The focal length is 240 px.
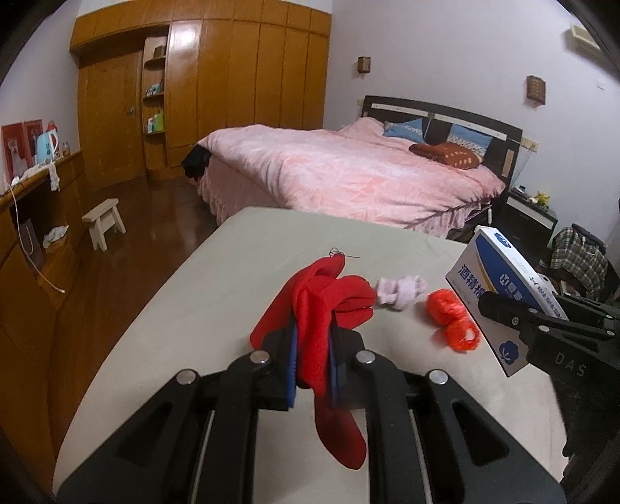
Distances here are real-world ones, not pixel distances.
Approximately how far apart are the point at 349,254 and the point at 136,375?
34.8 centimetres

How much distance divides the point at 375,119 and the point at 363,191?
2233 millimetres

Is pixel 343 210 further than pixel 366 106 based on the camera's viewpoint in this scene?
No

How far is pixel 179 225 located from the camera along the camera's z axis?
152.6 centimetres

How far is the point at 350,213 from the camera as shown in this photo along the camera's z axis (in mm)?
594

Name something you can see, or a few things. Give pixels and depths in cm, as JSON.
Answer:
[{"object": "table", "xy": [217, 279], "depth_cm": 31.4}]

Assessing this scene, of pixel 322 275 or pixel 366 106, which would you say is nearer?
pixel 322 275

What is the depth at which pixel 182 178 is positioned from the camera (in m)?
2.480

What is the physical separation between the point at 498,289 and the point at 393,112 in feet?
9.343

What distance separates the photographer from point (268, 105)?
2769 millimetres

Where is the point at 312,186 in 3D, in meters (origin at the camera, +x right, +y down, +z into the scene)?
(0.003, -0.183, 0.626)

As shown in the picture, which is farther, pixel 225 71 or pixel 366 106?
pixel 366 106

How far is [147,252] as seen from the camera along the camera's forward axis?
123.2cm

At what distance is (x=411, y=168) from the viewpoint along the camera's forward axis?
0.988 meters

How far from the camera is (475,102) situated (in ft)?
5.023

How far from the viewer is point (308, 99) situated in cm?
304.3

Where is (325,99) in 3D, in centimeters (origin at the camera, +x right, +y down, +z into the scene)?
(21.5, -243.6, 317.6)

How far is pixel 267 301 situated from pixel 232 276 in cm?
7.2
